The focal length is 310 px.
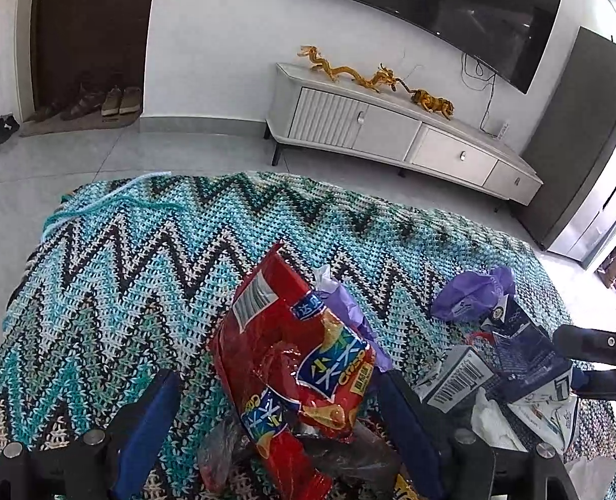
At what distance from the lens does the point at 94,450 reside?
2.07 inches

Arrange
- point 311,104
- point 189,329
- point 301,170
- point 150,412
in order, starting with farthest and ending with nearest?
point 301,170
point 311,104
point 189,329
point 150,412

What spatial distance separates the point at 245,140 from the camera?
1396 millimetres

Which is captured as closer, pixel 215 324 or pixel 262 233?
pixel 215 324

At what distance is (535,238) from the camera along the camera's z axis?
172.6 centimetres

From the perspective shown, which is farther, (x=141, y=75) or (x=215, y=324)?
(x=141, y=75)

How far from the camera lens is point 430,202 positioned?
148.1 cm

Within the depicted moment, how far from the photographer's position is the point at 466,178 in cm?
153.6

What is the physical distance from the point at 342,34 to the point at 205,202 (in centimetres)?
131.2

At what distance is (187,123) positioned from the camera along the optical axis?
4.300ft

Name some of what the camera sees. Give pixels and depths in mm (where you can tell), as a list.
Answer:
- zigzag knitted cloth (123, 285): 161 mm
- white TV cabinet (400, 133): 1279 mm
- red snack bag (289, 370): 99 mm
- dark plastic wrapper (350, 461)

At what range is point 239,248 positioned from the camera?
0.695ft

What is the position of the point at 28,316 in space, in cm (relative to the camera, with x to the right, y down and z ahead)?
(-16.1, 3.2, 12.2)

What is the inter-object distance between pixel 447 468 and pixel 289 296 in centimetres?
7.5

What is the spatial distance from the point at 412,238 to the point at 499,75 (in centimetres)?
179.0

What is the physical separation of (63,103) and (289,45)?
138.8 centimetres

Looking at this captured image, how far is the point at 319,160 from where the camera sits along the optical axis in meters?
1.423

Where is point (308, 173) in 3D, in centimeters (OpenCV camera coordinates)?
(0.6, -32.9, 129.8)
